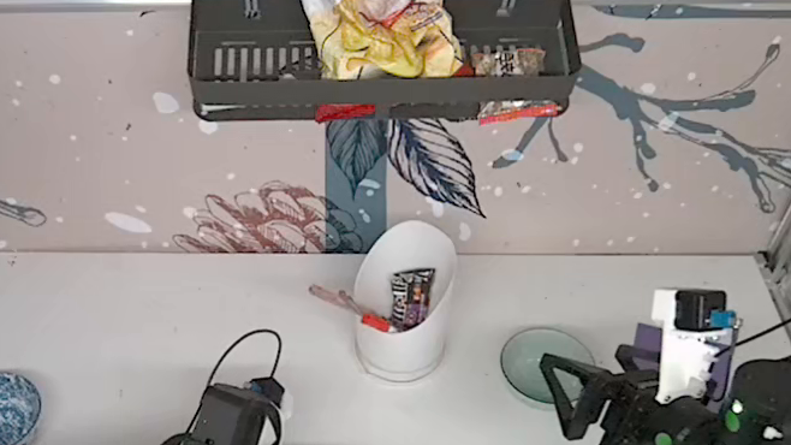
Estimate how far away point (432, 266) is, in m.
1.065
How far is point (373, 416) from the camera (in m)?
1.082
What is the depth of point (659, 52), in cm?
106.2
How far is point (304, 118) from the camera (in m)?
0.922
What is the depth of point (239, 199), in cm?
121.9
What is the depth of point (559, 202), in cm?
123.1
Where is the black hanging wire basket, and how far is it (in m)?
(251, 53), 0.961 m
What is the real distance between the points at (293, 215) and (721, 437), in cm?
73.2
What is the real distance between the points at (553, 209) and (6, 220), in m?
0.771
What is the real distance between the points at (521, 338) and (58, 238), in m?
0.661
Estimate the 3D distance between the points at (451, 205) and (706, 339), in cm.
59.6
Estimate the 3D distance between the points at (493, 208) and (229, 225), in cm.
37.6
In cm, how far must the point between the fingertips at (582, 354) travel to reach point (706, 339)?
13.1
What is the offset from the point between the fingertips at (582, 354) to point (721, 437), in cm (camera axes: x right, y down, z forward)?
5.4, 5.7, -15.9
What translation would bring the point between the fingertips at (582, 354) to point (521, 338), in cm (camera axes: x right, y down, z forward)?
0.8, -1.3, 28.2
